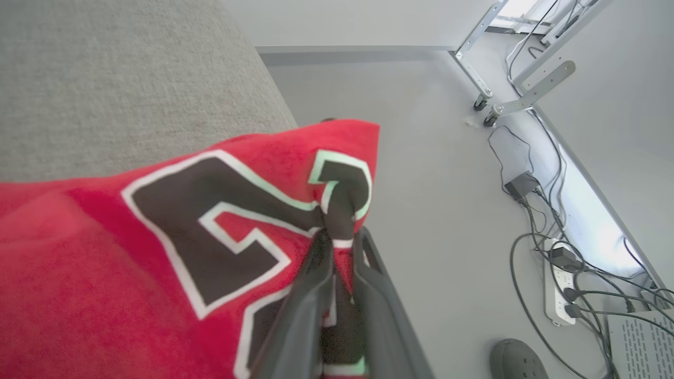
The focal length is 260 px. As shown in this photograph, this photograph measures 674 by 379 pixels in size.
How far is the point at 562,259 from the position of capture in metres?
0.596
